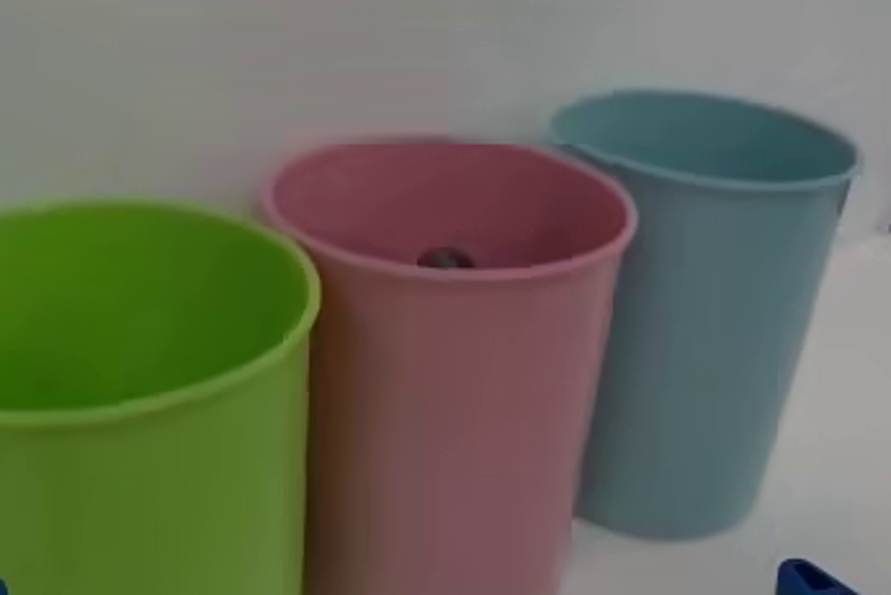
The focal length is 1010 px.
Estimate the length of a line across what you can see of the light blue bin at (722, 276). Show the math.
True span ~ 26.3 cm
Edge pixels: (705, 96), (705, 534)
Span in the image = 534 - 96 = 438 px
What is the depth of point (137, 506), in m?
0.31
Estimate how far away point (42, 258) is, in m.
0.42
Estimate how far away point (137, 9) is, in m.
0.42
